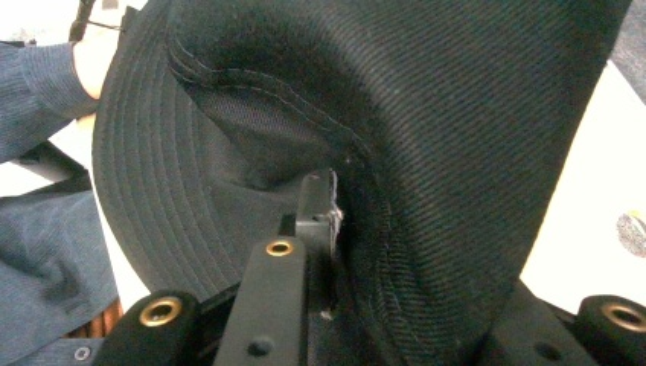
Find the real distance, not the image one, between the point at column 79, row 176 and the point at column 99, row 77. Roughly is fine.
33 centimetres
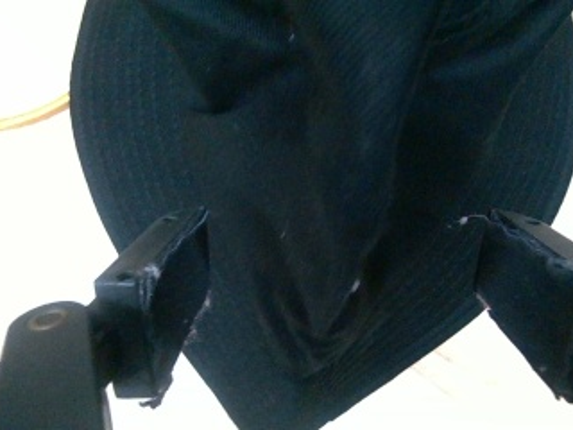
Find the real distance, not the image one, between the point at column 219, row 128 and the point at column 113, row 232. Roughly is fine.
7 centimetres
